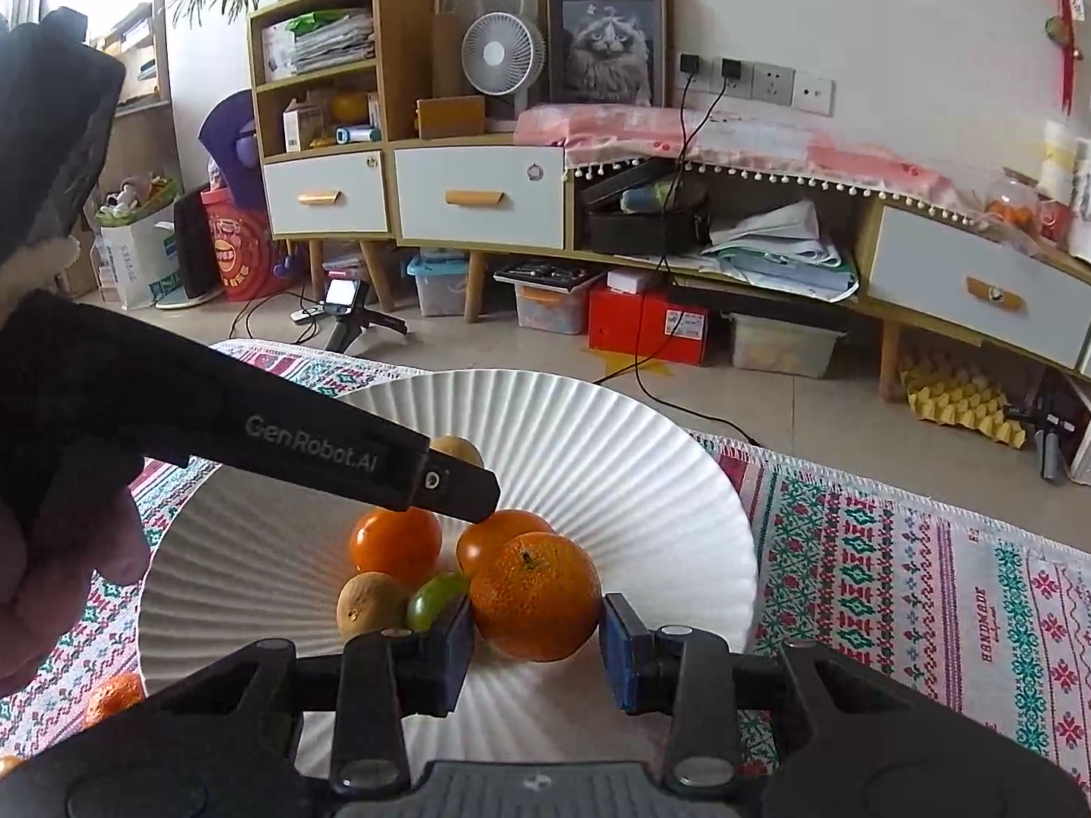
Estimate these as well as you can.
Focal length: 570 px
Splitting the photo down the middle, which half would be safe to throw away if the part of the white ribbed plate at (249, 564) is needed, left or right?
Right.
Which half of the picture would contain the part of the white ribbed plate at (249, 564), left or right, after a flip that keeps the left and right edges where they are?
Left.
